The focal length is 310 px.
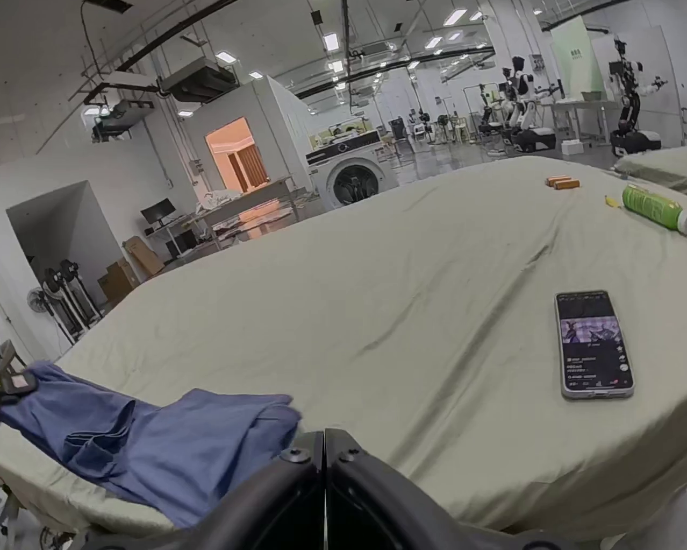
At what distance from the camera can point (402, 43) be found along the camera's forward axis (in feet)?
23.584

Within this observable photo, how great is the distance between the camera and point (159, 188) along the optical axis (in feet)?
20.384

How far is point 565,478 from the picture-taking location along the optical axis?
6.19 inches

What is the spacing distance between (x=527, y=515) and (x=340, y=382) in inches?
9.64

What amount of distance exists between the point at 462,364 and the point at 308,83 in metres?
9.541

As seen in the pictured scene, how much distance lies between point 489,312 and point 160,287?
4.060 ft

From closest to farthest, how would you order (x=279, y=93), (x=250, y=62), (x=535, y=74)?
1. (x=535, y=74)
2. (x=279, y=93)
3. (x=250, y=62)

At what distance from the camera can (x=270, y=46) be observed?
7.309 meters

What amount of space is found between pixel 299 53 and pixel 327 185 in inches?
310.43

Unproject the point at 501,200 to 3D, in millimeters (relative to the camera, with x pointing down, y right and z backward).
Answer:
(-194, 400, -699)

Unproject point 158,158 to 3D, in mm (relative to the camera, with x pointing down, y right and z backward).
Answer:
(-2864, -4337, -6087)

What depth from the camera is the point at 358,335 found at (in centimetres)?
41.3

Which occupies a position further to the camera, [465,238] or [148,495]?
[465,238]

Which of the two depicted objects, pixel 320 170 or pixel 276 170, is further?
pixel 276 170

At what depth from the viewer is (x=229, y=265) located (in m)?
1.020

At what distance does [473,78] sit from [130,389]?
9600 mm

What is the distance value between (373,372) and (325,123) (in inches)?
350.08

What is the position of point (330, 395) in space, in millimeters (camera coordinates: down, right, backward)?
(136, -14, -326)

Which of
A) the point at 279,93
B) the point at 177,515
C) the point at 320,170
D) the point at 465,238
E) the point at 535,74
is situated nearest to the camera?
the point at 177,515

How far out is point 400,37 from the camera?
717.1 centimetres

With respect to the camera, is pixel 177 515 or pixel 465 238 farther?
pixel 465 238

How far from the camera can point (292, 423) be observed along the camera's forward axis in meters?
0.295

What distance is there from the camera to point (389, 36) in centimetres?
720.4
